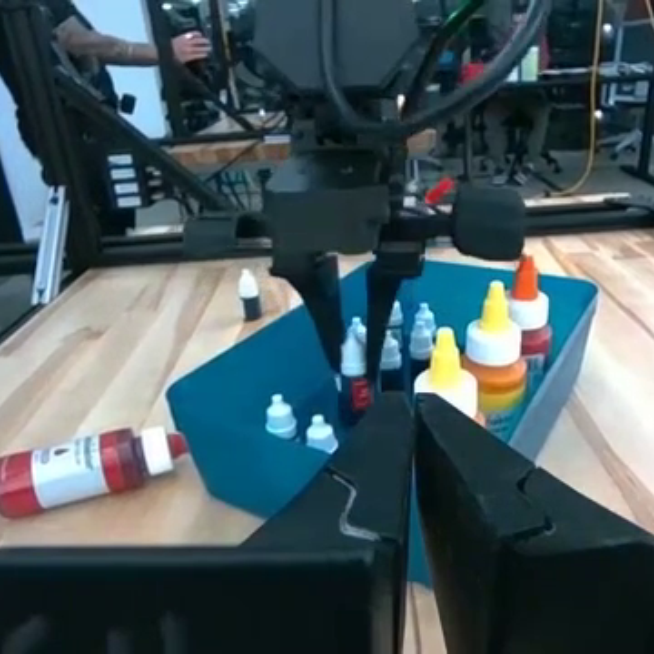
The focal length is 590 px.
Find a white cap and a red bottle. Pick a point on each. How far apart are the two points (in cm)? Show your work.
White cap: at (280, 415), depth ~ 34.0 cm
Red bottle: at (102, 464), depth ~ 32.9 cm
Gap in the image plane ~ 10.1 cm
Depth gap = 34.0 - 32.9 = 1.1 cm
Total distance = sqrt(gap in the image plane**2 + depth gap**2) = sqrt(10.1**2 + 1.1**2) = 10.2 cm
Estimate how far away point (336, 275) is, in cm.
34.5
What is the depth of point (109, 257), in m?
0.729
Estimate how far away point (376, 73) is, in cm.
22.5
